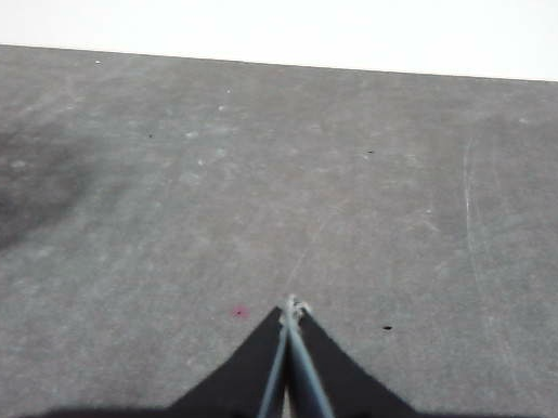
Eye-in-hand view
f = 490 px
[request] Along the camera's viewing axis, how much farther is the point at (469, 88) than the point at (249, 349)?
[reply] about 23.2 in
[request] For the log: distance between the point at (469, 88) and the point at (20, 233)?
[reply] about 23.4 in
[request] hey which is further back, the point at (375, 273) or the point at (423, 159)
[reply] the point at (423, 159)
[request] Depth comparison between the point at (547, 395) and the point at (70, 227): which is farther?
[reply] the point at (70, 227)
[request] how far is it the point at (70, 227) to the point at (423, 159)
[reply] about 12.9 in
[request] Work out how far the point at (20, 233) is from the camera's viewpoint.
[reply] about 14.1 in
